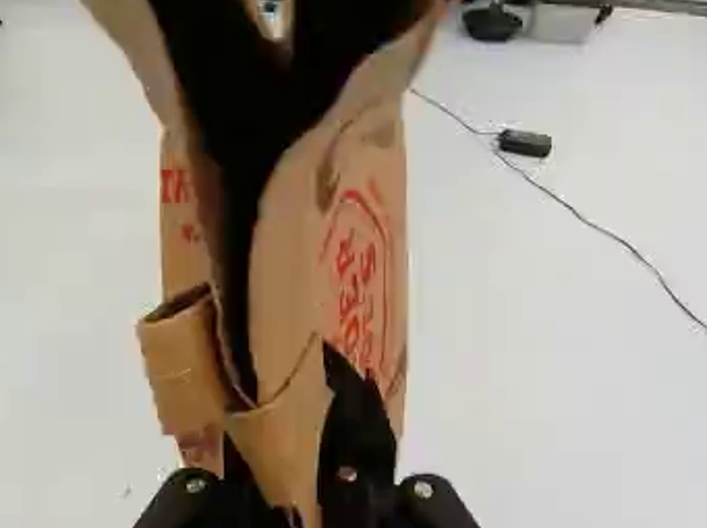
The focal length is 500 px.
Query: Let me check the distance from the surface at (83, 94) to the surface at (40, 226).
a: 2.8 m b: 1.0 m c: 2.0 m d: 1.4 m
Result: b
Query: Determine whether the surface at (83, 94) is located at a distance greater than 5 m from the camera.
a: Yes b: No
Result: b
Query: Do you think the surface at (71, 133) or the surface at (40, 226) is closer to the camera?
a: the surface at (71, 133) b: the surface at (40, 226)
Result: b
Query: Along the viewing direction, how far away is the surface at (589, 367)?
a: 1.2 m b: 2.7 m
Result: a
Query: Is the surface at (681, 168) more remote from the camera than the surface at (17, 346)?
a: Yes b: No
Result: a
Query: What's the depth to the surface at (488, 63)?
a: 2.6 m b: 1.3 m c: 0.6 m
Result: a
